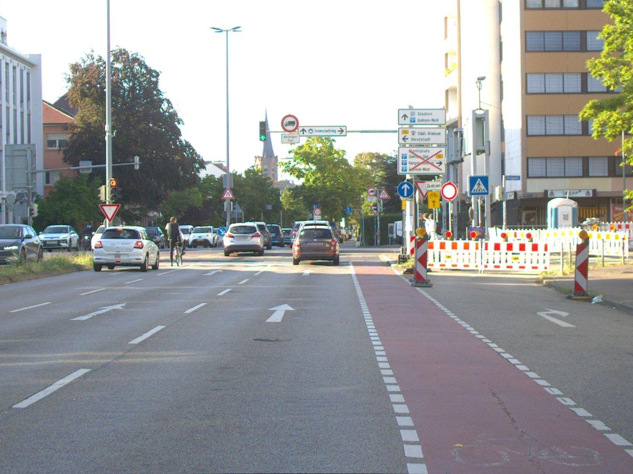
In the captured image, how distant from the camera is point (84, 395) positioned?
39.1 ft

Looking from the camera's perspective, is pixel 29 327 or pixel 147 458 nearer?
pixel 147 458

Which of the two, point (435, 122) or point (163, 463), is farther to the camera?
point (435, 122)

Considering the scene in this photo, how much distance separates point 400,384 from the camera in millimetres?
13045

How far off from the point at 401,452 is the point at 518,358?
6862mm

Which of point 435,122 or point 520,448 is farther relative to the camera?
point 435,122

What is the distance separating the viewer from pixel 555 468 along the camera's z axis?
860 cm

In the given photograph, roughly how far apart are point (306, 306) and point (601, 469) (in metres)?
16.5

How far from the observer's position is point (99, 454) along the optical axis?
29.4 ft

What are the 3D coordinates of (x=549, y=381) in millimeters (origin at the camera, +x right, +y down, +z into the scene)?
(2295, 1414, 13396)

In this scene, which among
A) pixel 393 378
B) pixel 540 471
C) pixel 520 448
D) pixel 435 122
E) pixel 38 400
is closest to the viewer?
pixel 540 471

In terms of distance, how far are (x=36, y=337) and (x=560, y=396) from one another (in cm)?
824

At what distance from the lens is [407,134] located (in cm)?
5397

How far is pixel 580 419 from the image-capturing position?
10757mm

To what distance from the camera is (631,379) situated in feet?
44.9

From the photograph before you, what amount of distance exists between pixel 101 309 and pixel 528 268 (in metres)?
22.0

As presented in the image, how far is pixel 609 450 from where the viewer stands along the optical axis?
30.6ft

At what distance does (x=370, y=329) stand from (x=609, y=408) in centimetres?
853

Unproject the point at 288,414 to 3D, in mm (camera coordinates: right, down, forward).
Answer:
(-227, 1420, 10882)

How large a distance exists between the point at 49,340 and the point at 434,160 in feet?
124

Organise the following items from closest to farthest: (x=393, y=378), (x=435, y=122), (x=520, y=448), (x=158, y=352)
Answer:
(x=520, y=448) → (x=393, y=378) → (x=158, y=352) → (x=435, y=122)

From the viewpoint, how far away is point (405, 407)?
11.4m

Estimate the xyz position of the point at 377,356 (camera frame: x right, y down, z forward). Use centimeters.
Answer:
(70, 137, 1564)
